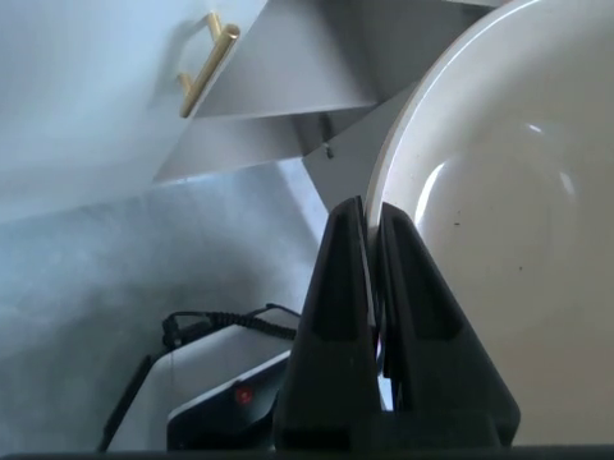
the surface at (351,78) depth from viewpoint:
28.4 inches
spatial distance the surface at (269,194) to the surface at (274,219):
2.4 inches
dist the surface at (234,422) to the surface at (351,78):
23.8 inches
the surface at (65,414) depth estimate:
30.4 inches
the surface at (210,389) compared to the surface at (269,194), nearer:
the surface at (210,389)
Distance (the surface at (288,208), the surface at (210,389)):
19.8 inches
